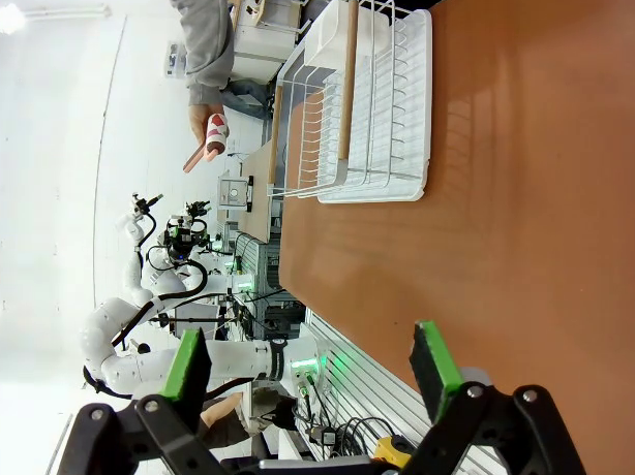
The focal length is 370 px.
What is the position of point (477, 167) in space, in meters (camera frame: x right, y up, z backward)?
(0.202, 0.089, -0.440)

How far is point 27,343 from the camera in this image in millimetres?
3270

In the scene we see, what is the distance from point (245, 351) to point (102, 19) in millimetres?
4154

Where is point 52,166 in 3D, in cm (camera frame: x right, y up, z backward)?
(-281.7, 76.2, -323.2)

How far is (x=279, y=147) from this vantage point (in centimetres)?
182.5

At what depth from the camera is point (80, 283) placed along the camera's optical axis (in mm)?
3494

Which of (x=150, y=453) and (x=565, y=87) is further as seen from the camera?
(x=565, y=87)

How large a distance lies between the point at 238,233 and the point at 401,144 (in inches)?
95.32

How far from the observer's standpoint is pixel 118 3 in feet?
10.530

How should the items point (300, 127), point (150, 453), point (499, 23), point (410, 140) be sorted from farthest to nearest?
point (300, 127)
point (410, 140)
point (499, 23)
point (150, 453)

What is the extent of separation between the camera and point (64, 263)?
3.403 metres

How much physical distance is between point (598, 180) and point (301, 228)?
35.27 inches

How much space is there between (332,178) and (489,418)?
2.632ft

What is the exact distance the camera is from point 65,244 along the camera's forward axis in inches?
133.49

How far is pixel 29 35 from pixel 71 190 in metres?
1.993

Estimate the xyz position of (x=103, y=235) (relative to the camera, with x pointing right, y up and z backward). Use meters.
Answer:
(-2.277, 0.022, -3.553)

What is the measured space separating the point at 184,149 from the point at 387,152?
359.4 cm

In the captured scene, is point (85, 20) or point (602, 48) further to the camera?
point (85, 20)

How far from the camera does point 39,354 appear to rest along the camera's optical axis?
10.951 ft

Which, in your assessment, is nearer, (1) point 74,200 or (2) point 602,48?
(2) point 602,48

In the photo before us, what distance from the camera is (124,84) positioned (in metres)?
3.414

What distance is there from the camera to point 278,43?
3371 millimetres

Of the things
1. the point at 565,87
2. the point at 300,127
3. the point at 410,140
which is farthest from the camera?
the point at 300,127
